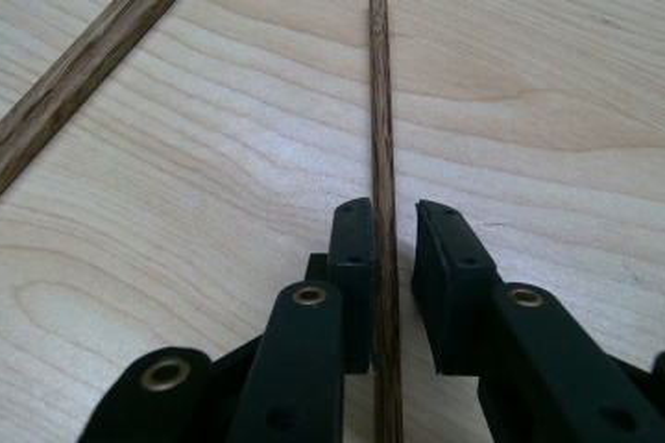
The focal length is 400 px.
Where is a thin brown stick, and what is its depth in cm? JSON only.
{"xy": [43, 111], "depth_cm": 12.1}
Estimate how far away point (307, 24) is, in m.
0.144
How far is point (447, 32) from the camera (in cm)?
14.6
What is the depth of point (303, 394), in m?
0.050
